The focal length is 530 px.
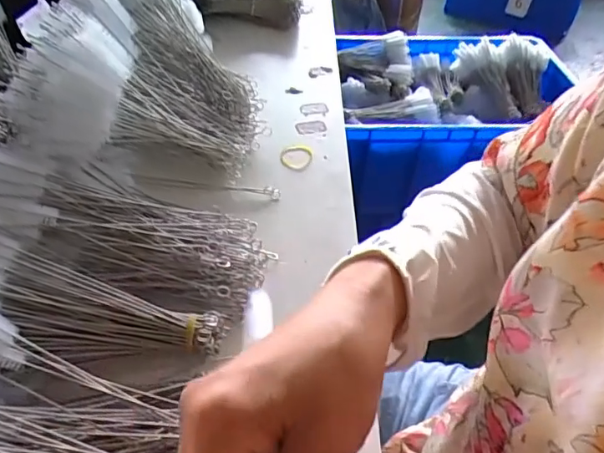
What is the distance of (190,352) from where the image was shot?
0.397 metres

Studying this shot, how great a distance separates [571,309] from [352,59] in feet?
3.692

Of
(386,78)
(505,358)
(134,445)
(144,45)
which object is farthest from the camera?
(386,78)

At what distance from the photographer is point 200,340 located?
394mm

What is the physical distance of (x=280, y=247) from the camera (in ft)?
1.626

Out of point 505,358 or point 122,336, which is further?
point 122,336

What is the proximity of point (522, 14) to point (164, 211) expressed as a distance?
2274mm

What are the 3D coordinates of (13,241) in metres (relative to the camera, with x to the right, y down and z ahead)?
(-0.208, 0.011, 0.391)

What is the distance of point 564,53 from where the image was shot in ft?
7.432

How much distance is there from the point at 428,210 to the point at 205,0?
1.963 ft

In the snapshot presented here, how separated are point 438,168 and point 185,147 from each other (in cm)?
71.2

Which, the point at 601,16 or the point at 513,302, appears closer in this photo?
the point at 513,302

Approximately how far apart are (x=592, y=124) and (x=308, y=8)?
0.732 metres

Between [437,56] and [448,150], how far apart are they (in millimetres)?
343

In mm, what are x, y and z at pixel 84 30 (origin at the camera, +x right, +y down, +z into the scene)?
(-171, -154, 424)

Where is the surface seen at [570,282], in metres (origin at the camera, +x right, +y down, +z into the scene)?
(0.110, 0.023, 0.213)

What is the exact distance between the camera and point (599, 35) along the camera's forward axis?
7.522 feet

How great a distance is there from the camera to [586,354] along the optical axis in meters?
0.200

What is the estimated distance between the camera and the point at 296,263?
49.1cm

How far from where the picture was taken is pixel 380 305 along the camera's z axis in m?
0.219

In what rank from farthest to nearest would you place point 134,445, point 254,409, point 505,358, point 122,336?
1. point 122,336
2. point 134,445
3. point 505,358
4. point 254,409

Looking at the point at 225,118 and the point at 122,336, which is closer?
the point at 122,336

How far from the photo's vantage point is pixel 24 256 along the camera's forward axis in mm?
390
